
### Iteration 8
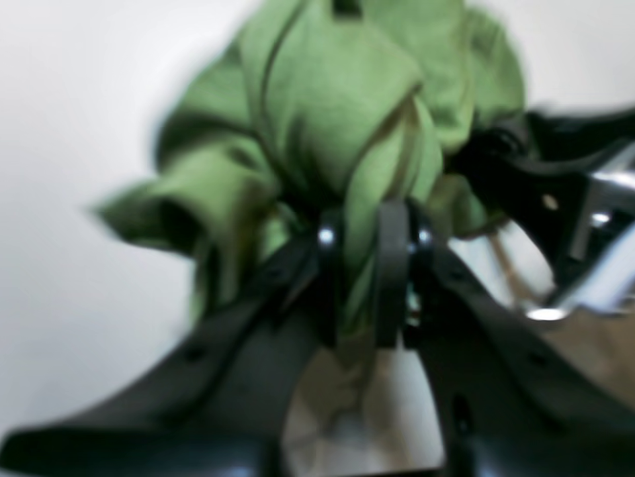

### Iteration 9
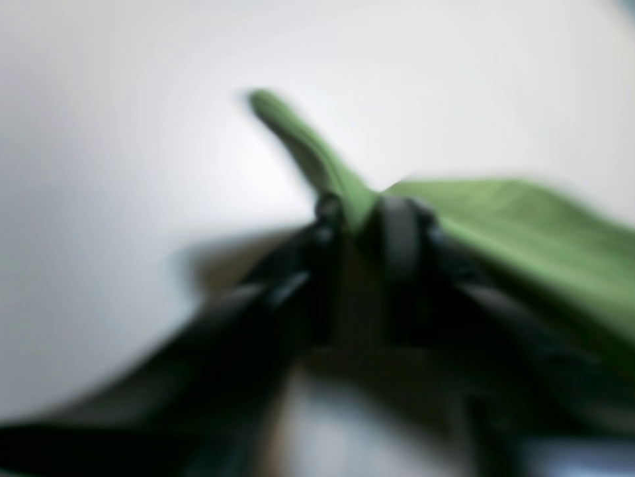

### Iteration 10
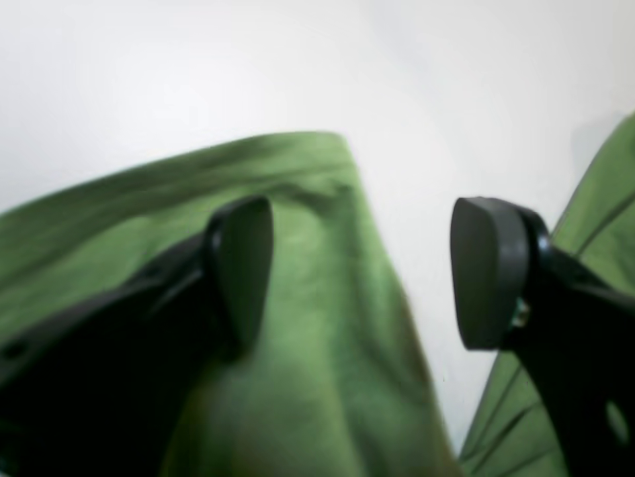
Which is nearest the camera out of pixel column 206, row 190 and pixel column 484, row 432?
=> Pixel column 206, row 190.
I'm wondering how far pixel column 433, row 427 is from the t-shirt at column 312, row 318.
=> Approx. 0.073 meters.
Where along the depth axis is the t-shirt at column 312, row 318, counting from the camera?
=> Approx. 0.143 meters.
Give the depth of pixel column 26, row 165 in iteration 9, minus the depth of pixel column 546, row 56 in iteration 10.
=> -0.027 meters.
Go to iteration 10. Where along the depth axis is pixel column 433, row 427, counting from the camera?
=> Approx. 0.150 meters.
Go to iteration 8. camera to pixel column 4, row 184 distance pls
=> Approx. 0.180 meters.
